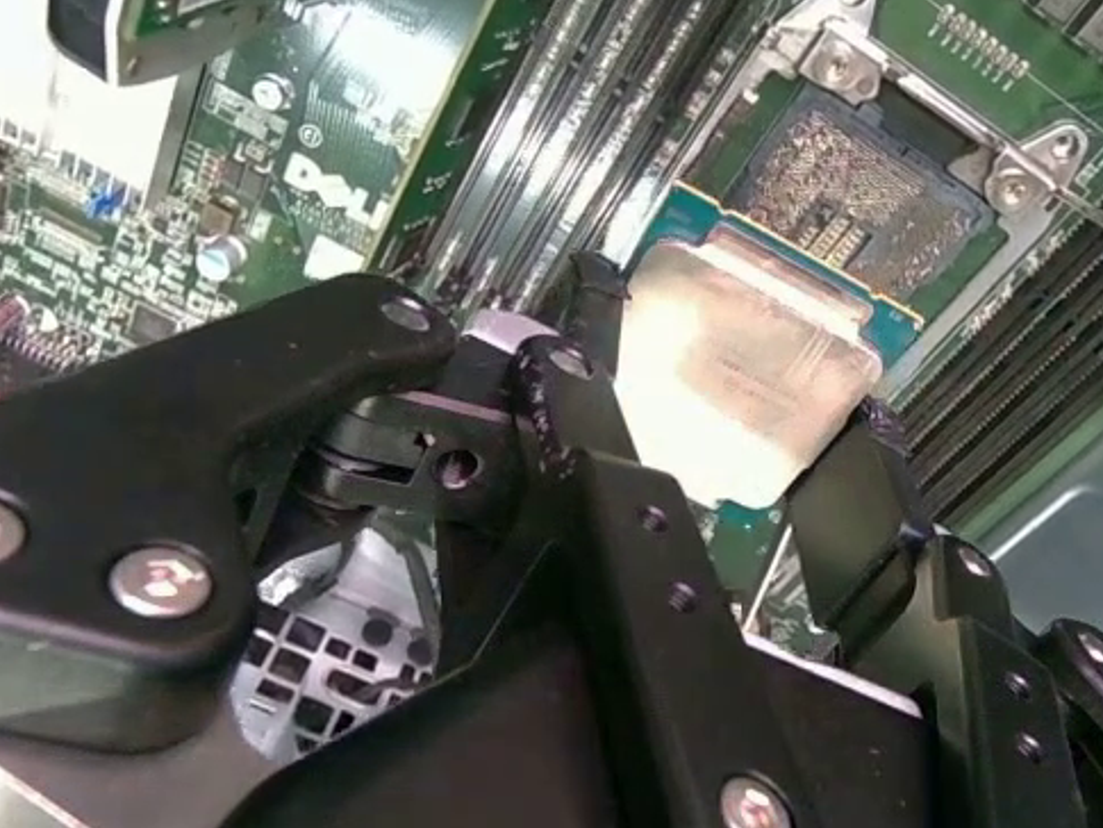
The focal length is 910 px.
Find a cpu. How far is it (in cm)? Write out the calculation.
Pixel: (740, 362)
Edge pixels: (627, 305), (840, 427)
Size in pixels = √((840 − 627)² + (427 − 305)²) = 245 px
Physical size ≈ 4.0 cm
Distance = focal length × physical size ÷ size in pixels = 910 × 4.0 ÷ 245 = 14.9 cm
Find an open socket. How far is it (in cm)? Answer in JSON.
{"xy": [863, 192], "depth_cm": 19.4}
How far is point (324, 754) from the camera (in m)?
0.061
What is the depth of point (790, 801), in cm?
6.4
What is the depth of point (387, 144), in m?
0.200
